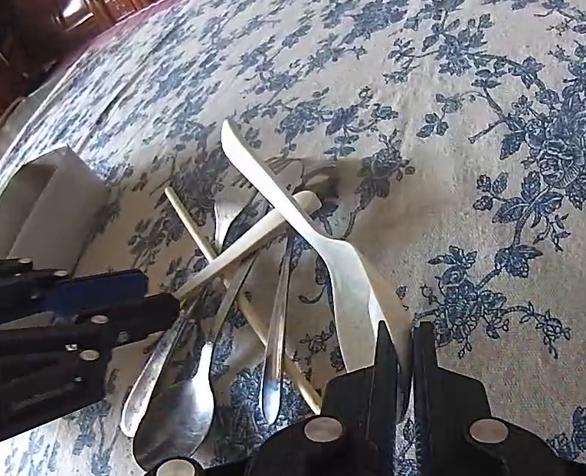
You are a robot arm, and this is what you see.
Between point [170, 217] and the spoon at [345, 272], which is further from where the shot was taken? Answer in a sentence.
Comparing the spoon at [345, 272] with point [170, 217], the object at greater depth is point [170, 217].
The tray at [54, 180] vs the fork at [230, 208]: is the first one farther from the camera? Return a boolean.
true
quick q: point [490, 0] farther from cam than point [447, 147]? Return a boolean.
true
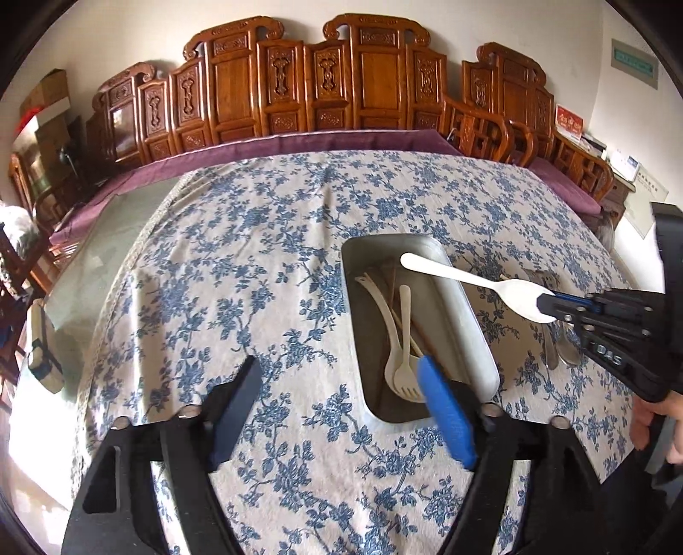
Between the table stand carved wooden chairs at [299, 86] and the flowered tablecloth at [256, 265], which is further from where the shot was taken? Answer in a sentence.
Comparing the flowered tablecloth at [256, 265] with the table stand carved wooden chairs at [299, 86], the object at greater depth is the table stand carved wooden chairs.
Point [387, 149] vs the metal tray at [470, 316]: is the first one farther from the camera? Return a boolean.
true
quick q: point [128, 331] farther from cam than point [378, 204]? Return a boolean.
false
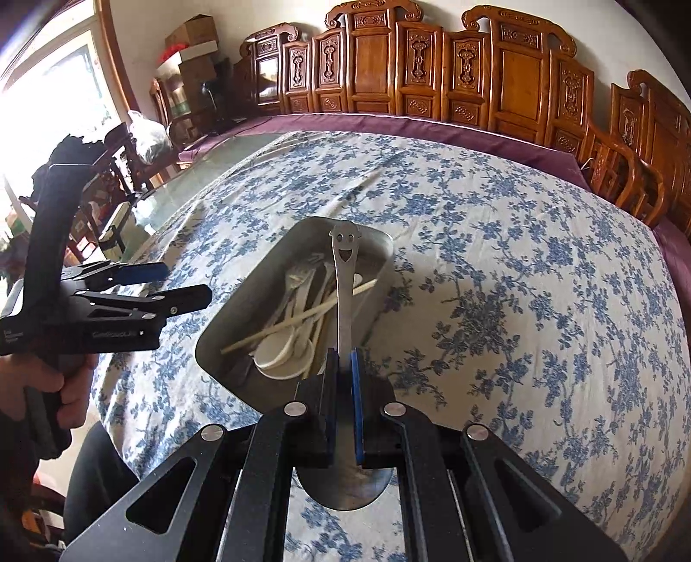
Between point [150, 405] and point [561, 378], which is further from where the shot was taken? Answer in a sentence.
Comparing point [561, 378] with point [150, 405], the object at greater depth is point [150, 405].
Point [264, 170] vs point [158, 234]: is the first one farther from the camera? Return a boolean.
true
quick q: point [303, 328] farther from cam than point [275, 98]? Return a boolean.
false
